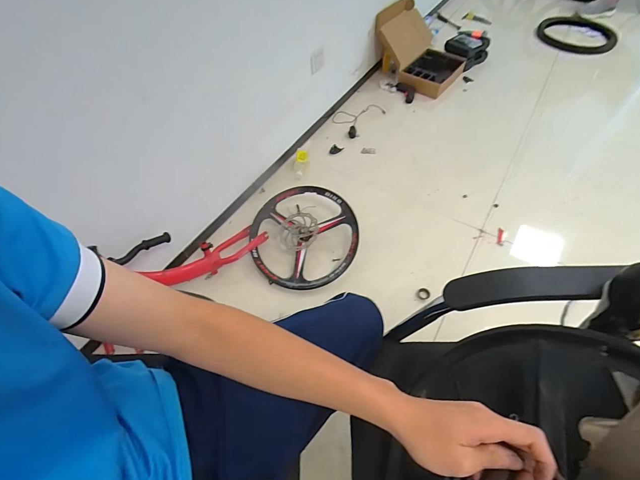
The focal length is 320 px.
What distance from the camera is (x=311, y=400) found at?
13.41 inches

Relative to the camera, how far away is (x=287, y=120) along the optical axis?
128.4cm

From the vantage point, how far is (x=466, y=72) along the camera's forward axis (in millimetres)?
2045

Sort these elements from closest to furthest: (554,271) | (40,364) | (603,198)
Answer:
(40,364), (554,271), (603,198)

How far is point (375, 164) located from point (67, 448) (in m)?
1.432

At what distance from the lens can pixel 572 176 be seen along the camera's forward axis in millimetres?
1408

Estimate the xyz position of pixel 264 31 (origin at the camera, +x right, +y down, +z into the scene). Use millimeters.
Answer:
(-112, -423, 648)

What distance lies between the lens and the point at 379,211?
1351mm

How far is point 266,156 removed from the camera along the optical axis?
1337mm

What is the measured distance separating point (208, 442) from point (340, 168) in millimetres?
1251

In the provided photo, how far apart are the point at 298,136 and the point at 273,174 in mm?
228

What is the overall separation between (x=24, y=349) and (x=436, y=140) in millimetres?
1728

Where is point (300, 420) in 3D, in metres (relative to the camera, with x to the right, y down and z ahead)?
(-0.030, 0.276, 0.483)

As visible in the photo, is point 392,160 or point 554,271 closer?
point 554,271

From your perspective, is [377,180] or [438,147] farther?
[438,147]

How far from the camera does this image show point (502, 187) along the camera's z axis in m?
1.383

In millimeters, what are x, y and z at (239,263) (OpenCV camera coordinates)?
(-298, 86, 1183)

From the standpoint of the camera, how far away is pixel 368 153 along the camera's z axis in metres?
1.551

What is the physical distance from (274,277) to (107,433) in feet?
2.833

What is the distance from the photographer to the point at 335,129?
1.672 m

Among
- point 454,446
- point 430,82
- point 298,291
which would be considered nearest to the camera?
point 454,446

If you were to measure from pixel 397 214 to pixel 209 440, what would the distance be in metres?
1.099
